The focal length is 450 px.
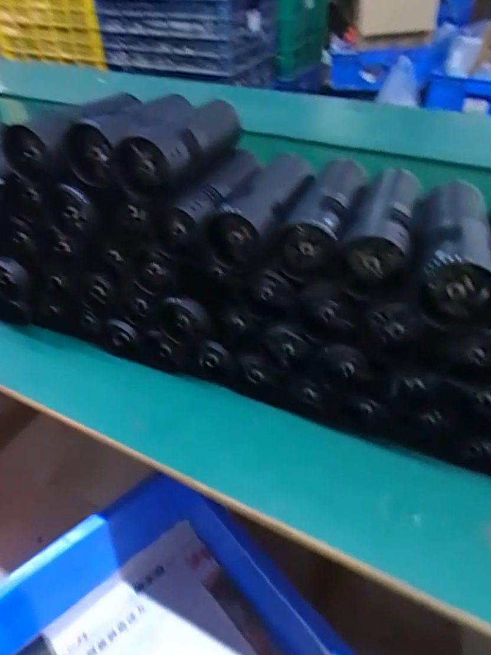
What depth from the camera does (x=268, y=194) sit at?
0.42m

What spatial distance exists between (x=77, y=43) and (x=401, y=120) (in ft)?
5.12

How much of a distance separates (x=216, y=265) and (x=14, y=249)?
24.6 cm

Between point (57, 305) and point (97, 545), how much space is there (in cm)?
34.7

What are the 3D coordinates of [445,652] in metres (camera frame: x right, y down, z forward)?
(0.256, 0.415, 0.574)

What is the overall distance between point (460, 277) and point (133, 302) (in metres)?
0.33

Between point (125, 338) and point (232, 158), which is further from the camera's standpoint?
point (125, 338)

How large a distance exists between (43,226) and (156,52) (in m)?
1.82

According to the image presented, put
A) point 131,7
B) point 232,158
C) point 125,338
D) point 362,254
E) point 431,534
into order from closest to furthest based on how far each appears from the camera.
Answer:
point 362,254
point 431,534
point 232,158
point 125,338
point 131,7

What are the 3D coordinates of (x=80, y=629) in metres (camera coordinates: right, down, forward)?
(-0.226, 0.415, 0.615)

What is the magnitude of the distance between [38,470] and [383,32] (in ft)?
7.42

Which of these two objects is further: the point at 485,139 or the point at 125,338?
the point at 485,139

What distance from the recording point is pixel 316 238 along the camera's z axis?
0.37 metres

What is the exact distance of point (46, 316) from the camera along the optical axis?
0.57 meters

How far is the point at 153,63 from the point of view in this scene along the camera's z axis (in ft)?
6.55

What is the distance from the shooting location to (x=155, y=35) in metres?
1.90

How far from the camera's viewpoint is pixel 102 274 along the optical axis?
19.15 inches

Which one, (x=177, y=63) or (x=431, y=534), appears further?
(x=177, y=63)

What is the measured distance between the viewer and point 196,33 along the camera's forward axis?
186.1 cm

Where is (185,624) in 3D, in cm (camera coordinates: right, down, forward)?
(-8.4, 41.5, 62.8)

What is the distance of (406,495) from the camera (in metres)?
0.39

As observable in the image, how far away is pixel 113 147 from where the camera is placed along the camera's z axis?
0.38 metres

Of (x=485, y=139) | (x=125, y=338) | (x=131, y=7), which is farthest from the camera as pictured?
(x=131, y=7)
